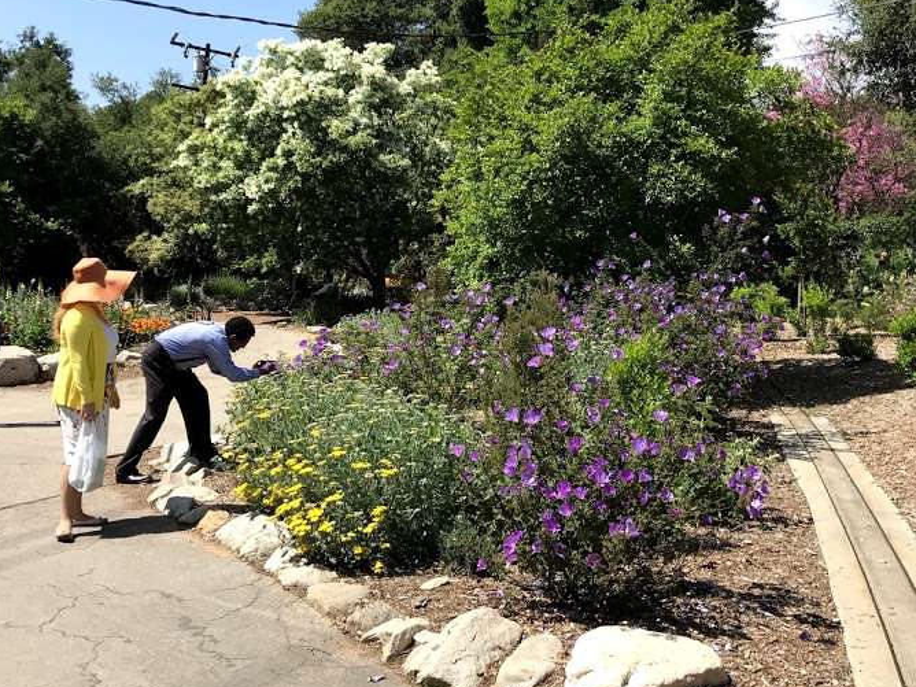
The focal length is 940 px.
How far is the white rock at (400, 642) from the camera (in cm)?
414.1
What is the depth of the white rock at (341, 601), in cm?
462.9
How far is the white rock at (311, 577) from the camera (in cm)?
491.0
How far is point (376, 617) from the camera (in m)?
4.375
